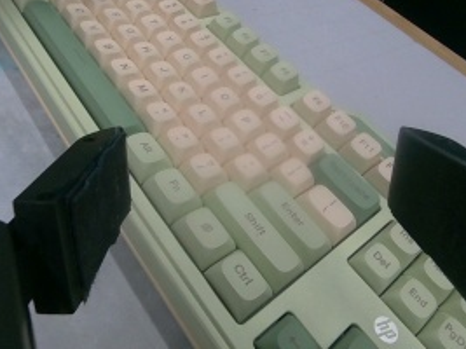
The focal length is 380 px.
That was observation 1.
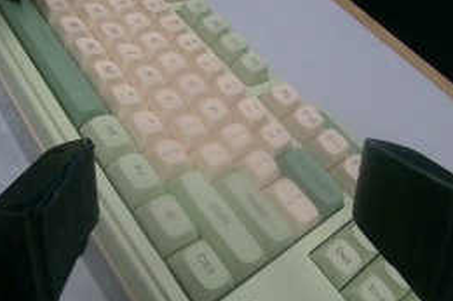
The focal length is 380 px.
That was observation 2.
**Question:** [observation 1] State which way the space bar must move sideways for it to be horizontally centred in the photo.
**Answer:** Right

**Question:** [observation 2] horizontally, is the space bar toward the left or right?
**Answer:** Left

